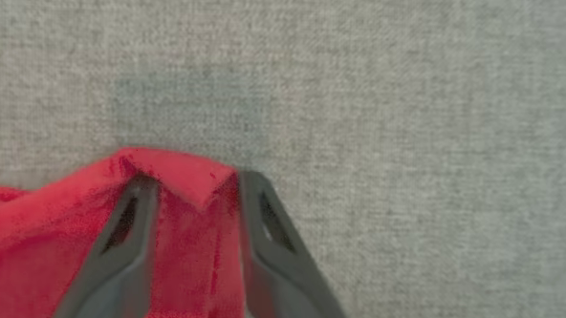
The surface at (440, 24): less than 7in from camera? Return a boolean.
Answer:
true
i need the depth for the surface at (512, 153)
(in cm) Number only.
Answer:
12.0
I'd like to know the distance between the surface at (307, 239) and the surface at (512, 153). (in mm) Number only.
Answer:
52
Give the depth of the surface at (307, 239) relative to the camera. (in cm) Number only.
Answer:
10.6
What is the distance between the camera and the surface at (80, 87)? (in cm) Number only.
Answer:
8.9
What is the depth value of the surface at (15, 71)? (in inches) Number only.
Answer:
3.3
